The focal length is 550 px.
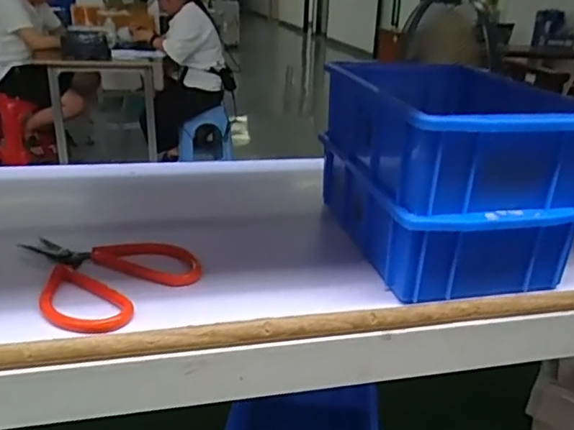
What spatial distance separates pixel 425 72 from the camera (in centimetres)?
47.4

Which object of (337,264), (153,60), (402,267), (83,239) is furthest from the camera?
(153,60)

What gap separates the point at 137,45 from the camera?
8.664 feet

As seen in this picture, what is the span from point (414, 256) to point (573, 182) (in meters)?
0.11

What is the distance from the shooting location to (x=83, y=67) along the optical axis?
8.108ft

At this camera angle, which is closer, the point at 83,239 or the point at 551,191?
the point at 551,191

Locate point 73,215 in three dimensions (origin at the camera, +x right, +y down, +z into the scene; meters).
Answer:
(-0.203, 0.000, 0.532)

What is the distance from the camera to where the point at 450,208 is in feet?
1.05

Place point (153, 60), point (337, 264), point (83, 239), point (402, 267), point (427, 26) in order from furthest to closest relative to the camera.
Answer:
point (153, 60) > point (427, 26) > point (83, 239) > point (337, 264) > point (402, 267)

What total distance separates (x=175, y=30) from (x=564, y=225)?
262.0 cm

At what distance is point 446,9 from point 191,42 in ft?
6.28

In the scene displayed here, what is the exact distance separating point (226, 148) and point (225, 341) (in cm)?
267.3

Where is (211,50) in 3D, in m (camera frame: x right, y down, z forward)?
(-0.371, -0.811, 2.739)

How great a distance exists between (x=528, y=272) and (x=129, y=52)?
8.488ft

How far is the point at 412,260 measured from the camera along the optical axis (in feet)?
1.10

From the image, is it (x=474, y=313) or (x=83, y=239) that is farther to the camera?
(x=83, y=239)

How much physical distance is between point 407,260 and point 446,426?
0.32 meters

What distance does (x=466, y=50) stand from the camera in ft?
3.30

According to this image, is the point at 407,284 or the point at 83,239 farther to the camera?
the point at 83,239

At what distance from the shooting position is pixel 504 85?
1.392ft

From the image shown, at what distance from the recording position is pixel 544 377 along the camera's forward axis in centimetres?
55.5

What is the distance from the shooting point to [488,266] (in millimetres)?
348

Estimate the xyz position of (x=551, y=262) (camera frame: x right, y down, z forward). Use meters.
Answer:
(0.175, 0.032, 0.359)
